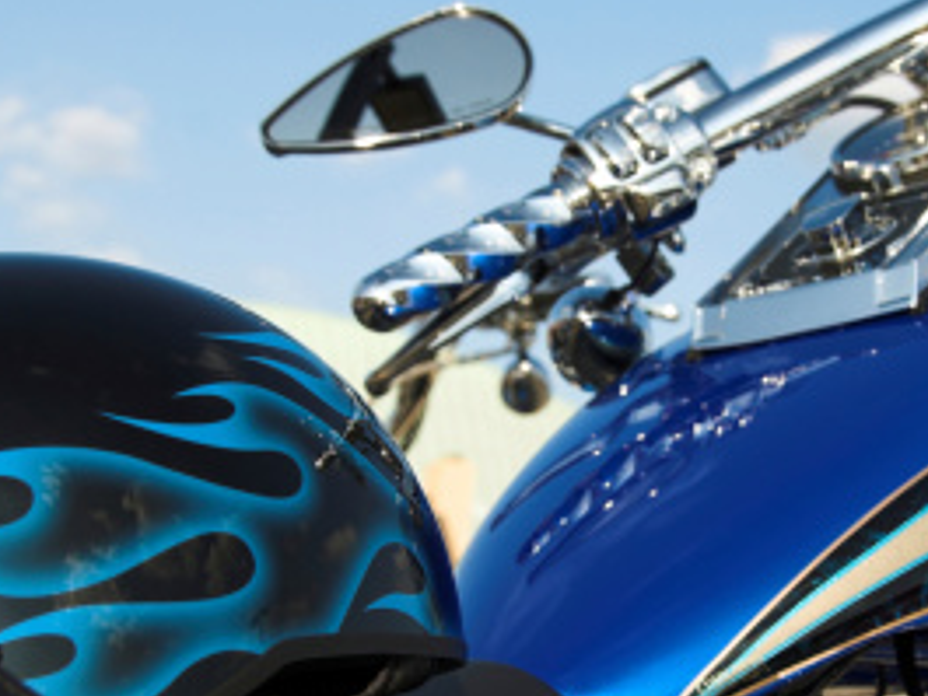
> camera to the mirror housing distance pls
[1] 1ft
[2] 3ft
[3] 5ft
[3] 5ft
